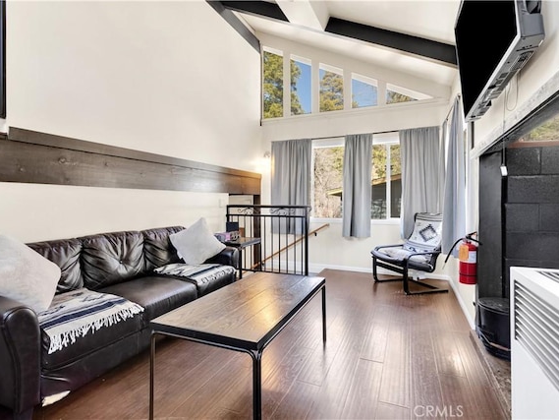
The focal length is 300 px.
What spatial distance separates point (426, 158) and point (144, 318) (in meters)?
4.34

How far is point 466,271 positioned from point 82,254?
3247 millimetres

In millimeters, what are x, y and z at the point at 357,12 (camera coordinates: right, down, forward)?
(925, -2361, 3606)

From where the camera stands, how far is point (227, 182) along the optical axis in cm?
471

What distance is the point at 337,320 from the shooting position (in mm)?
3043

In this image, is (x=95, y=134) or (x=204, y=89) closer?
(x=95, y=134)

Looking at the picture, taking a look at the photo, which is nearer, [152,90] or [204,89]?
[152,90]

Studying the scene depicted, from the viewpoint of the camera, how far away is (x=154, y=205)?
345 centimetres

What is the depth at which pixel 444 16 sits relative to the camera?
9.53 feet

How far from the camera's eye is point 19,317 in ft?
4.69

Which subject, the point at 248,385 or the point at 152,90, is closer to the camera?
the point at 248,385

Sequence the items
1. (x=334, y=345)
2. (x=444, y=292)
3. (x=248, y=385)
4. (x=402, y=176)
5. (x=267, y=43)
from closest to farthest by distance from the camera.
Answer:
(x=248, y=385) < (x=334, y=345) < (x=444, y=292) < (x=402, y=176) < (x=267, y=43)

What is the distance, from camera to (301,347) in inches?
96.3

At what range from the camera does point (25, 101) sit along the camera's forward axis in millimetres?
2233

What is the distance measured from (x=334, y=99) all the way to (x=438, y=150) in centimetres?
191

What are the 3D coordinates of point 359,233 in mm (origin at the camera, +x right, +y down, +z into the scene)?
(1319, 391, 5019)

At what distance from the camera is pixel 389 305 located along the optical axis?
3.48 metres

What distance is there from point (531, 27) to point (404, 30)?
268cm

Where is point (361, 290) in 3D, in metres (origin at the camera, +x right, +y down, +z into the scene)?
(1.09, 1.08, 4.05)

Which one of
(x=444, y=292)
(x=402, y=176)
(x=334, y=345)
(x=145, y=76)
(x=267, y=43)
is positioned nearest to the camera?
(x=334, y=345)

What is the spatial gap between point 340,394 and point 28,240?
2.51 m

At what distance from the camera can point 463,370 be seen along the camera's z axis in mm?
2129

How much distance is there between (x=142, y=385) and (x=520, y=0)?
2833 millimetres
